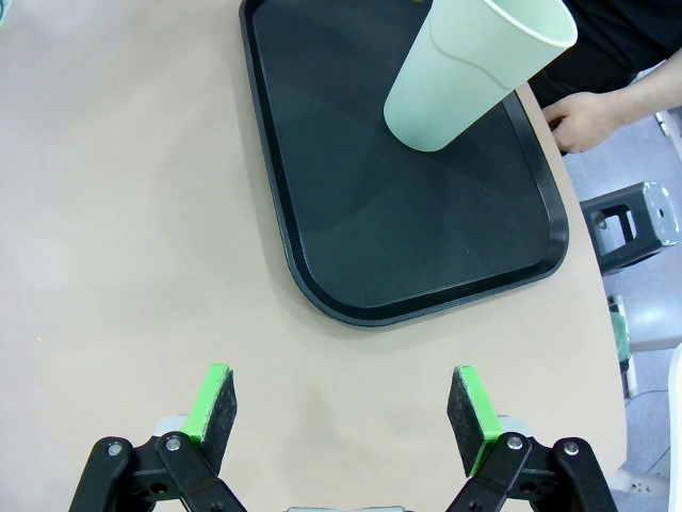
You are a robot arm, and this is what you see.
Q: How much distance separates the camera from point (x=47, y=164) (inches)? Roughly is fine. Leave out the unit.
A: 10
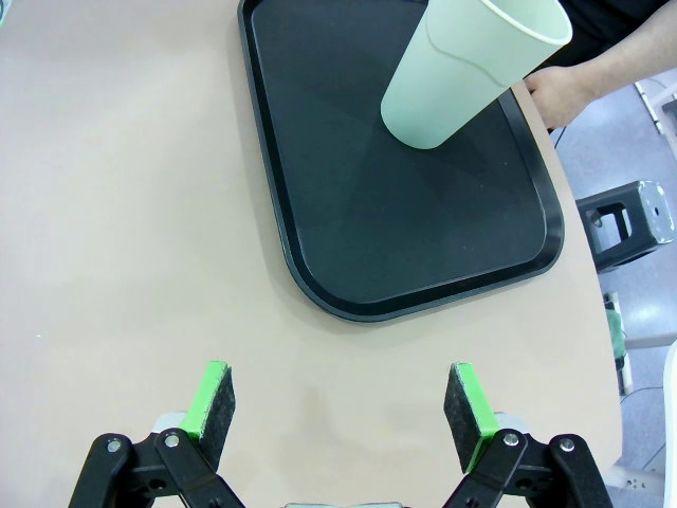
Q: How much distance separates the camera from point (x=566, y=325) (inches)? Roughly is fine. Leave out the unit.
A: 13
